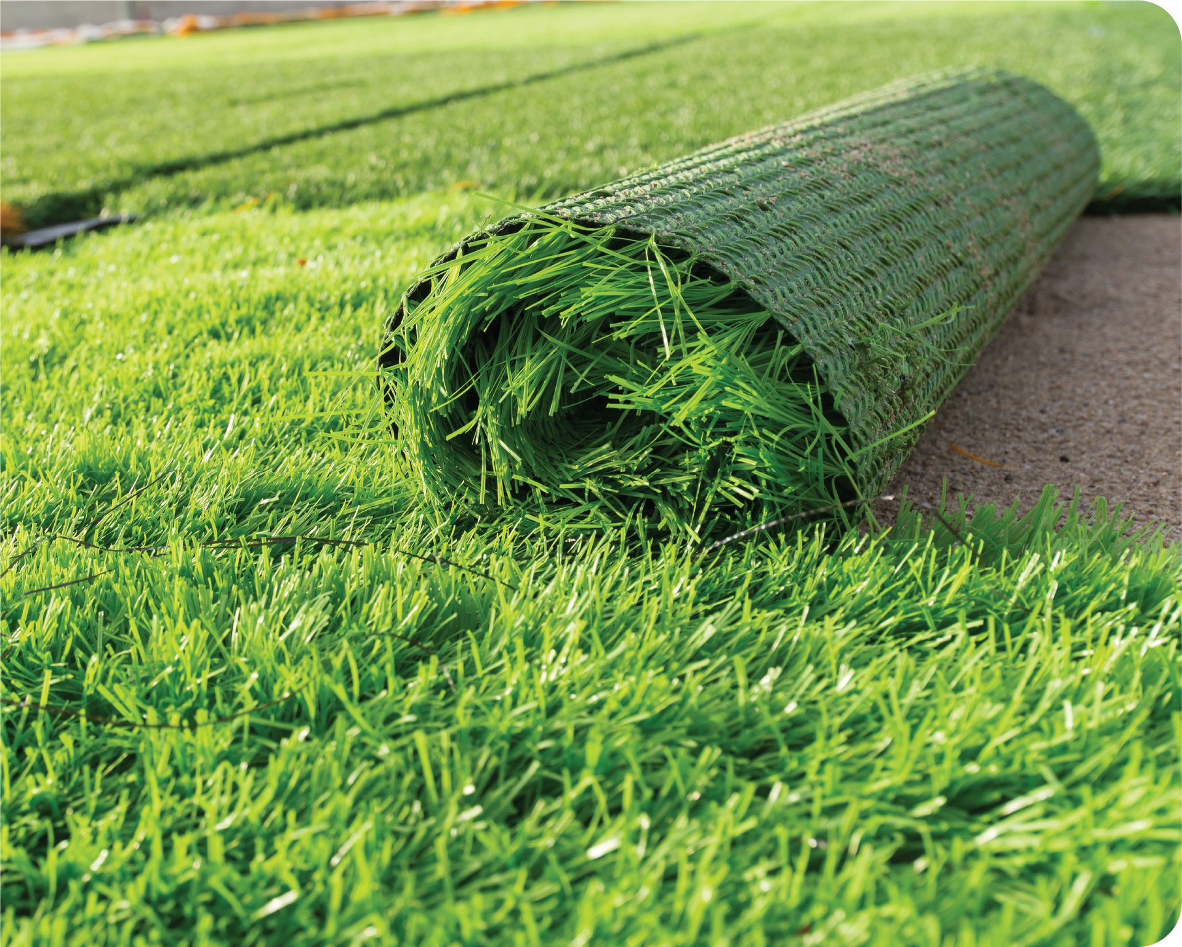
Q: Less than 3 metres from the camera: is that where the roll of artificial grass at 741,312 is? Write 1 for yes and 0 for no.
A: 1
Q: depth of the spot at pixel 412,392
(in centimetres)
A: 113.5 centimetres
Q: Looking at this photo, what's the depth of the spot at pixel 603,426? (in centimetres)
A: 117.0 centimetres
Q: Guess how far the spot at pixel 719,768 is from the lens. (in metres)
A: 0.886 metres
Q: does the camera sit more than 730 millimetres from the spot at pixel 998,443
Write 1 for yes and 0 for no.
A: 1
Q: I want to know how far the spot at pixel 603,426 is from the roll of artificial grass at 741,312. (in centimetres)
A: 16.9 centimetres
